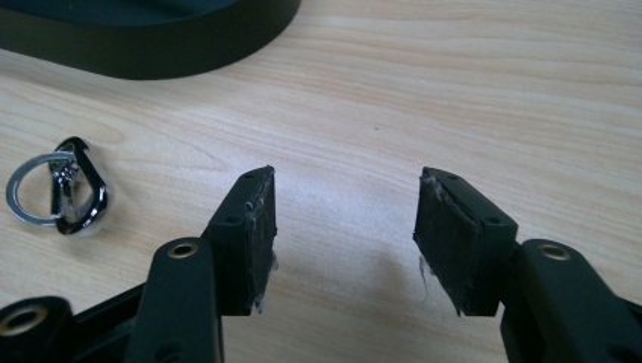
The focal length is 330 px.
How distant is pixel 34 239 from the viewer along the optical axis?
0.392 ft

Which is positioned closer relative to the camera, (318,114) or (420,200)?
(420,200)

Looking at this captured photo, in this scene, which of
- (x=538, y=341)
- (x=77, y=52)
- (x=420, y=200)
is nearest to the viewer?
(x=538, y=341)

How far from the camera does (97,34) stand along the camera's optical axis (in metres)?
0.138

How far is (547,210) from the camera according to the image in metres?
0.130

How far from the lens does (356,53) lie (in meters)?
0.171

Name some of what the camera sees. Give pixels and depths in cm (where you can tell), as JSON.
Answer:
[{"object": "key ring", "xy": [55, 191]}, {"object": "tray", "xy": [153, 56], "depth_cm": 14.7}]

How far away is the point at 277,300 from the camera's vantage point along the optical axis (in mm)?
111

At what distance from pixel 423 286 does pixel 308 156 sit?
68mm

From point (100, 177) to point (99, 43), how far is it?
0.067 m

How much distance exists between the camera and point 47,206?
12.6 cm

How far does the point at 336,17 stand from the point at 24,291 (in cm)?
18.6

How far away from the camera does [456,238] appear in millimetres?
80

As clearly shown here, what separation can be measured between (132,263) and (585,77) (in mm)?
225

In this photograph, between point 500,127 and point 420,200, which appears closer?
point 420,200

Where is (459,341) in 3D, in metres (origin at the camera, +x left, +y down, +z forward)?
(-0.046, 0.052, 0.107)

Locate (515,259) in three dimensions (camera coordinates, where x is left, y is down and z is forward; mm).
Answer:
(-42, 17, 70)

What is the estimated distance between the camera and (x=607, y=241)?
124 millimetres
